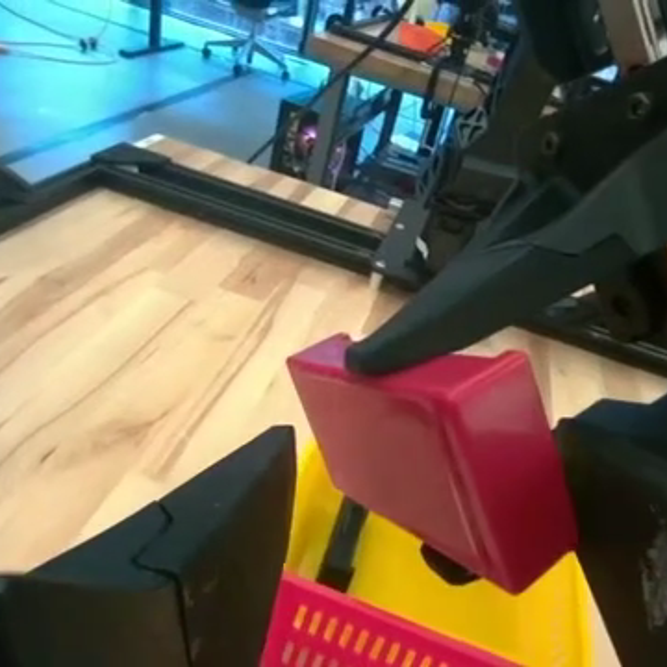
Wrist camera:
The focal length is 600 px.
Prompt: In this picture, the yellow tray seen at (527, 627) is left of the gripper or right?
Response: right

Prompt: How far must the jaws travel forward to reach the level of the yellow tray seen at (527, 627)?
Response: 14.5 centimeters

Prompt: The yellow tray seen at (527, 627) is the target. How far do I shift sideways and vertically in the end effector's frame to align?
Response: right: 6.8 centimeters; down: 19.2 centimeters

